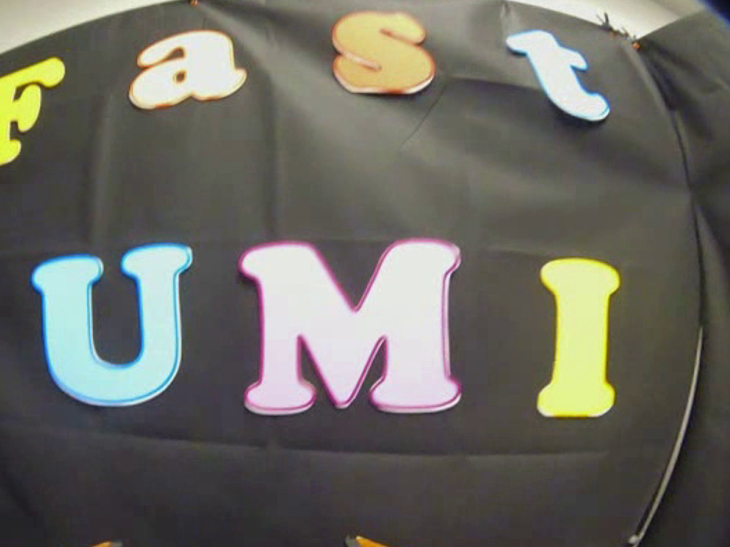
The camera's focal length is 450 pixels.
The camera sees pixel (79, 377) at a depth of 27.4in.
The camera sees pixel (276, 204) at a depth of 30.2in.
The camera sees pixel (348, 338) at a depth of 28.7in.
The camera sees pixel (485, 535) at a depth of 26.3in.
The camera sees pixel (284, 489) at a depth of 26.5in.
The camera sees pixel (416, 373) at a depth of 28.3in.
